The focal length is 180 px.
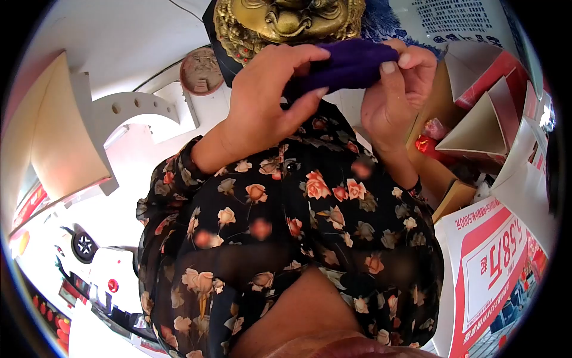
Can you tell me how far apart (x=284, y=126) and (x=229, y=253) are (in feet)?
0.433

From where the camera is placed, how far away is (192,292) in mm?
139

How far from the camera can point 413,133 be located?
0.667 metres

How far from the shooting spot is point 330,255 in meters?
0.165

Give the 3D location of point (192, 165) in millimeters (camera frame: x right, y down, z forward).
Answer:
(-114, -10, 218)

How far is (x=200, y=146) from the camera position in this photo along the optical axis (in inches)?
8.69

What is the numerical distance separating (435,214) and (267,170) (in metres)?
0.623

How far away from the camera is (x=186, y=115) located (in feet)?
4.022

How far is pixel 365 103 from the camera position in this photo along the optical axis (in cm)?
19.6

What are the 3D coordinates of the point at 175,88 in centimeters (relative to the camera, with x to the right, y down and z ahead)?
(-77.6, -62.5, 110.0)

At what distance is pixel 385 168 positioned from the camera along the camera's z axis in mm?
225

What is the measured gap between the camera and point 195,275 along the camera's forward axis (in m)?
0.151

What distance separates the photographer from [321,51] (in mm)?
122

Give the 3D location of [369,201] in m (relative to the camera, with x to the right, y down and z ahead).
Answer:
(0.097, 0.030, 0.181)

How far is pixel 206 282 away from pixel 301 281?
0.092 metres
